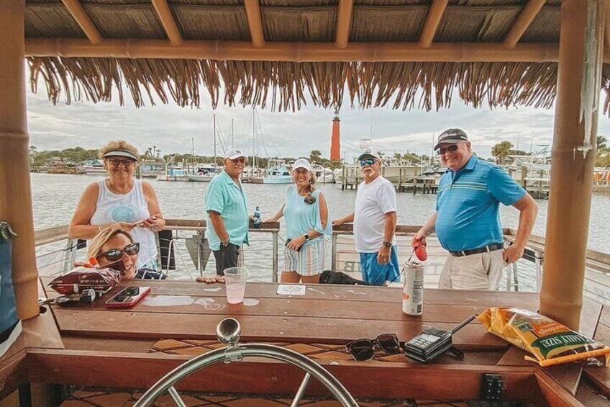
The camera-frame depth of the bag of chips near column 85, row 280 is 48 in.
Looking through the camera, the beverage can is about 43 in away.
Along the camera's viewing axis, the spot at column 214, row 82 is 58 in out.
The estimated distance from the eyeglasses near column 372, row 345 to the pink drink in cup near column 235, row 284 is 18 in.
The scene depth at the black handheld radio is 35 in.
